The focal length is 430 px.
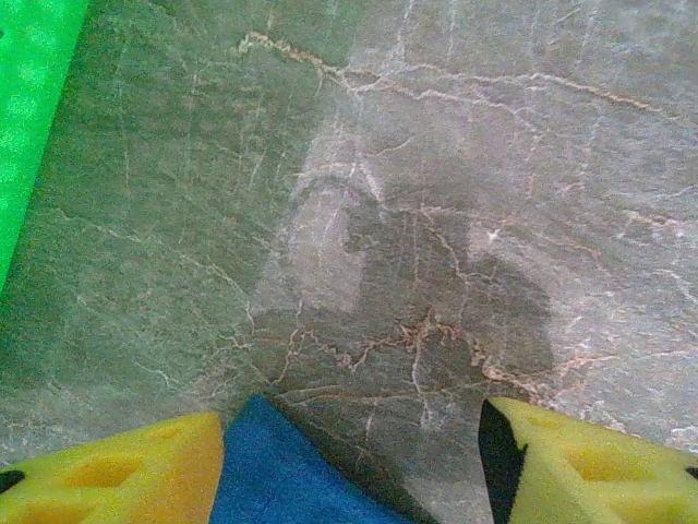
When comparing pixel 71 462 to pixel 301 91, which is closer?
pixel 71 462

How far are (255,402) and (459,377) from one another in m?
0.050

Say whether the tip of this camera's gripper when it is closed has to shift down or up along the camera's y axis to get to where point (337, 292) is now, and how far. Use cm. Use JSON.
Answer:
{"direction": "up", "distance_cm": 2.8}

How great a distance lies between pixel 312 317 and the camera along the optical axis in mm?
105

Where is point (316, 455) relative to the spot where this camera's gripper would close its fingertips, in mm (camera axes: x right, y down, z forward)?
(-8, 13, 12)

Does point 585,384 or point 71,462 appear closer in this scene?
point 71,462

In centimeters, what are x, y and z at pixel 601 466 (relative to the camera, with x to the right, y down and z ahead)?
(4.3, 3.4, 7.1)

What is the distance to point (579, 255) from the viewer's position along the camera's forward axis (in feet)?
0.314

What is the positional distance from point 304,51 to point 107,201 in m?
0.063

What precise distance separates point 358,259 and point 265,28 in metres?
0.059

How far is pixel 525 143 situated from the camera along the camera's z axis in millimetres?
96

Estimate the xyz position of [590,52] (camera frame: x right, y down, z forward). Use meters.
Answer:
(0.054, -0.046, 0.093)

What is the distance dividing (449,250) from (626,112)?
48 mm

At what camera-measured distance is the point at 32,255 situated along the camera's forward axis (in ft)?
0.374

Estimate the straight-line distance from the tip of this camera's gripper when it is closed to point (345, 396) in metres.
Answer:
0.012

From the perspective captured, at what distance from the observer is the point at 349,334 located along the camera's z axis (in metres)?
0.104

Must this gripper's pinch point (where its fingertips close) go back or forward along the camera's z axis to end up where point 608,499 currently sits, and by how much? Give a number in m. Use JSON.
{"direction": "back", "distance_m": 0.037}

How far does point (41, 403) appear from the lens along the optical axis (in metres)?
0.117

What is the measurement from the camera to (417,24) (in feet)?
0.318

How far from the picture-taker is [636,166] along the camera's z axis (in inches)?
3.66

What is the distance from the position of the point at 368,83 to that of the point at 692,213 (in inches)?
3.02

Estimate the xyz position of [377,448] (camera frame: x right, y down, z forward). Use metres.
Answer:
(0.008, 0.045, 0.105)

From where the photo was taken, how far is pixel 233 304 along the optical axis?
107 mm

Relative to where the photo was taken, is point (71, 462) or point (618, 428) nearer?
point (71, 462)

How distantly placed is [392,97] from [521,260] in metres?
0.048
